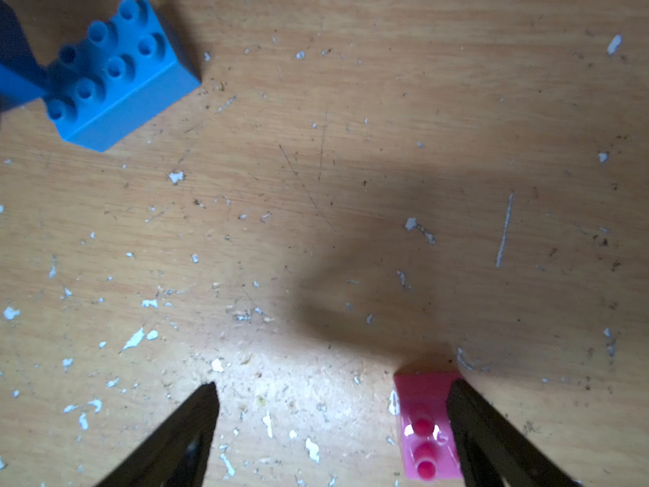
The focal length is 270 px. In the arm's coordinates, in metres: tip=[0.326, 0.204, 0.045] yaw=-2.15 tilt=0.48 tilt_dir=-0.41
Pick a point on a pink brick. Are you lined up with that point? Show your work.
Pink brick: at (424, 425)
Spot straight below the gripper: (332, 354)
Offset right in the image: about 0.037 m
Offset up in the image: about -0.016 m
Image right, in the arm's axes = (cos(yaw), sin(yaw)) = (cos(-2.15), sin(-2.15)) = (-0.547, -0.837)
Image up, in the arm's axes = (-sin(yaw), cos(yaw)) = (0.837, -0.547)
Move = offset right * image right + offset up * image up = 0.037 * (-0.547, -0.837) + (-0.016) * (0.837, -0.547) = (-0.034, -0.022) m
Target = tip + move = (0.326, 0.204) + (-0.034, -0.022) = (0.292, 0.182) m
Distance to move = sqrt((-0.034)^2 + (-0.022)^2) = 0.040 m
Lined up (within 0.02 m)? 0.040 >= 0.02, so no
